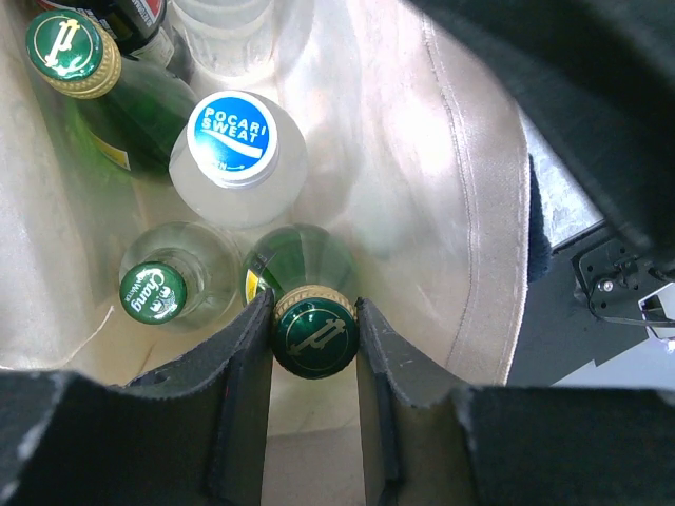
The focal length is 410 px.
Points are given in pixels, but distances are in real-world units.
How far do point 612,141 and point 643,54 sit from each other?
0.01 meters

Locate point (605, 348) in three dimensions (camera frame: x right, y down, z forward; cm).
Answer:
(27.0, 9.3, 40.8)

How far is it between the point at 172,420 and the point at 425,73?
0.16 m

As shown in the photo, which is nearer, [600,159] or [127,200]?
[600,159]

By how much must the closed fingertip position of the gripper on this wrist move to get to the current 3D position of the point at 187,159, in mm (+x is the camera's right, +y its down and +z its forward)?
(-53, -55, 13)

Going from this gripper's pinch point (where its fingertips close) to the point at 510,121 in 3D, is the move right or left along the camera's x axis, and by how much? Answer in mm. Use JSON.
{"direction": "right", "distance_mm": 61}

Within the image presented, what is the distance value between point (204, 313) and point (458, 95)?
152mm

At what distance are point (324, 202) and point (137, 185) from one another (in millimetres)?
131

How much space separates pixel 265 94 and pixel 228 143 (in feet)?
0.71

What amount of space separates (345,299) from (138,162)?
16.5cm

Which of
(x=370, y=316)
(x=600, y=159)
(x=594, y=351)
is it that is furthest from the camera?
(x=594, y=351)

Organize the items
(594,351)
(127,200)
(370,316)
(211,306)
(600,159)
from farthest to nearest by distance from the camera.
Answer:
(594,351) > (127,200) > (211,306) > (370,316) > (600,159)

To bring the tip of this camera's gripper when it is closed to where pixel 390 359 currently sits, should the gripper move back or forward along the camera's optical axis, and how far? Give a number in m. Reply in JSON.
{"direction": "back", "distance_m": 0.057}

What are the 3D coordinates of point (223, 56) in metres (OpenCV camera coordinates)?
(-0.080, -0.141, 0.291)

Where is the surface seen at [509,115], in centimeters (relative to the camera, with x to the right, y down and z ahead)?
(5.4, -4.4, 12.8)

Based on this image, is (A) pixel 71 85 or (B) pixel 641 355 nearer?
(A) pixel 71 85

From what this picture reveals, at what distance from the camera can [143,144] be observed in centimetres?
21.6

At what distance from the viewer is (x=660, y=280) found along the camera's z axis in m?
0.41

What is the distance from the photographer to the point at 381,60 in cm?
19.2

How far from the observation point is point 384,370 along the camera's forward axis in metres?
0.09

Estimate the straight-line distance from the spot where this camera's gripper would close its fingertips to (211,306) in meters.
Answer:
0.09

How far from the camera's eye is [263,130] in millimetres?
137

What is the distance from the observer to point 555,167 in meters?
0.39

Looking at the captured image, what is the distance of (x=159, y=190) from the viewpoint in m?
0.30

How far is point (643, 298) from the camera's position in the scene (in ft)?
1.33

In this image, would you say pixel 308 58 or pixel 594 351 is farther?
pixel 594 351

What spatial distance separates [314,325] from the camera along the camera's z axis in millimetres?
112
